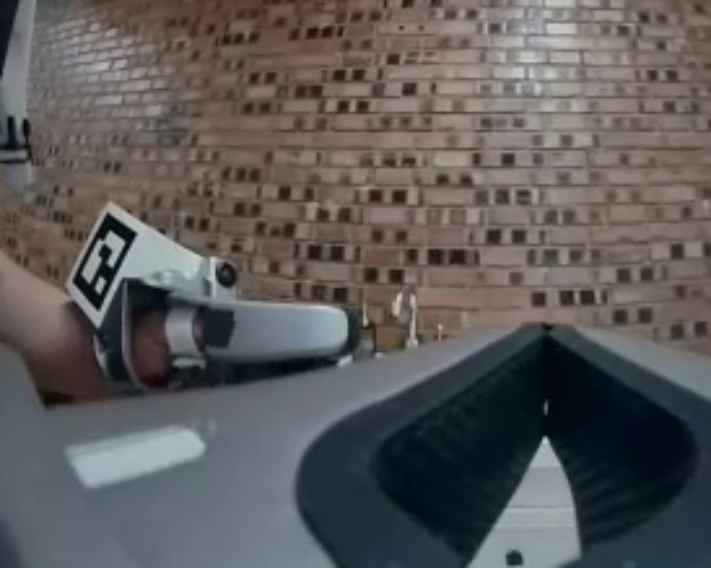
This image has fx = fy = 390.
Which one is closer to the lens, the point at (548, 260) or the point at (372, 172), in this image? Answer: The point at (548, 260)
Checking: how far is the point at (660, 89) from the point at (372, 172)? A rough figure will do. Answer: 979 millimetres
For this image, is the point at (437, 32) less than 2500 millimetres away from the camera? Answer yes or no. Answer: Yes
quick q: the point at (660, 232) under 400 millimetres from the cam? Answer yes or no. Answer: No
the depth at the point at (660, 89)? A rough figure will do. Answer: 857 millimetres
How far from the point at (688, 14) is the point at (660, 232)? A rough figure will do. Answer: 826 millimetres
